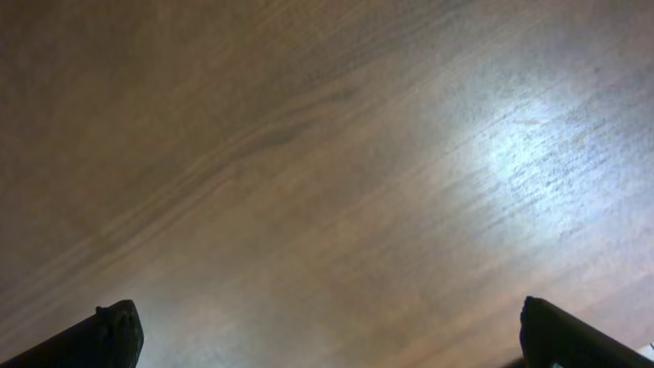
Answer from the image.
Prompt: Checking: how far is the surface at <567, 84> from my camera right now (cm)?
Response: 25.4 centimeters

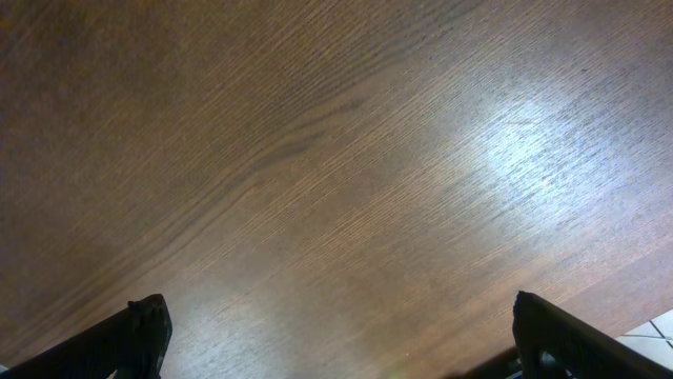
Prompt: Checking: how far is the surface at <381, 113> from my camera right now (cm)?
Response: 24.9 centimeters

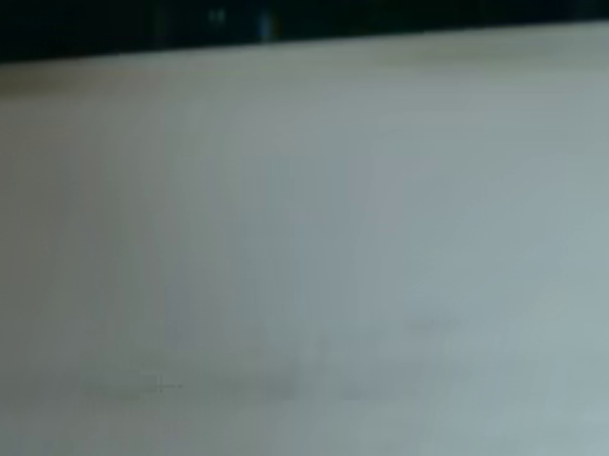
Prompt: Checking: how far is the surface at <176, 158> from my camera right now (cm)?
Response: 65.1 centimeters

